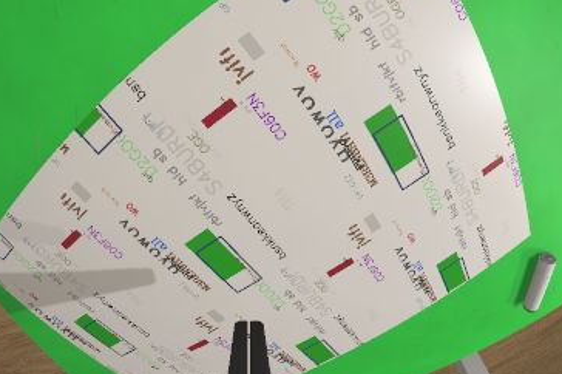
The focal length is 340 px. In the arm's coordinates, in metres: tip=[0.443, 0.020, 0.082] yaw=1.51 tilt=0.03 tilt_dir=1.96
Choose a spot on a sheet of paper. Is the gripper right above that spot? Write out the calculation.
Sheet of paper: pixel (274, 178)
Spot straight below the gripper: (246, 261)
Offset right in the image ≈ 0.013 m
Offset up in the image ≈ 0.046 m
Image right, in the arm's axes = (cos(yaw), sin(yaw)) = (cos(1.51), sin(1.51)) = (0.061, 0.998)
Image up, in the arm's axes = (-sin(yaw), cos(yaw)) = (-0.998, 0.061)
Move = offset right × image right + offset up × image up = 0.013 × (0.061, 0.998) + 0.046 × (-0.998, 0.061) = (-0.045, 0.016) m
New position = tip + move = (0.443, 0.020) + (-0.045, 0.016) = (0.398, 0.036) m
Length of the move = √((-0.045)² + 0.016²) = 0.048 m
Lined up (within 0.02 m)? 0.048 ≥ 0.02, so no
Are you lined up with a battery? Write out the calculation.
Battery: pixel (539, 282)
Spot straight below the gripper: (246, 261)
Offset right in the image ≈ 0.212 m
Offset up in the image ≈ -0.026 m
Image right, in the arm's axes = (cos(yaw), sin(yaw)) = (cos(1.51), sin(1.51)) = (0.061, 0.998)
Image up, in the arm's axes = (-sin(yaw), cos(yaw)) = (-0.998, 0.061)
Move = offset right × image right + offset up × image up = 0.212 × (0.061, 0.998) + (-0.026) × (-0.998, 0.061) = (0.039, 0.210) m
New position = tip + move = (0.443, 0.020) + (0.039, 0.210) = (0.482, 0.230) m
Length of the move = √(0.039² + 0.210²) = 0.214 m
Lined up (within 0.02 m)? 0.214 ≥ 0.02, so no
